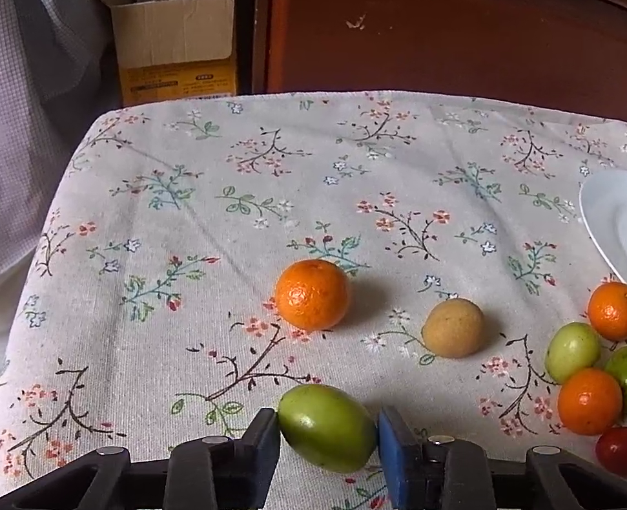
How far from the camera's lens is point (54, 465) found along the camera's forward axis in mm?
150

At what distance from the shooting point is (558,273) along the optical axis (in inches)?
10.17

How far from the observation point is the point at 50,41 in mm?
380

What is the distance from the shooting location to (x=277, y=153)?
323 millimetres

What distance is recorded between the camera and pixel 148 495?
0.088m

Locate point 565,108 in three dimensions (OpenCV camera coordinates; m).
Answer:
(0.243, -0.148, 0.411)

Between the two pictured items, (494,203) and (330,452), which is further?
(494,203)

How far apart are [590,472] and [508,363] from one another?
135 millimetres

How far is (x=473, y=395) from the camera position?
196 mm

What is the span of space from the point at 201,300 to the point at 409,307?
0.327ft

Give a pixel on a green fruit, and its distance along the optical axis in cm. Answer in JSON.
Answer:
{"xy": [327, 434], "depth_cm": 13.3}

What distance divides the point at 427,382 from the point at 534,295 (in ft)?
0.296

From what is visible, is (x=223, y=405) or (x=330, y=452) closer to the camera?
(x=330, y=452)

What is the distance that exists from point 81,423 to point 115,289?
73 mm

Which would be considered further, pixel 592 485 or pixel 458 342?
pixel 458 342

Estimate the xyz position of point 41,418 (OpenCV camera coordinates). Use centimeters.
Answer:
(-11.0, 6.2, 16.3)

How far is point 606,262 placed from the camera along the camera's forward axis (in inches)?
10.72

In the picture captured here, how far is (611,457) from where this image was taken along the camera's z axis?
16.2 cm
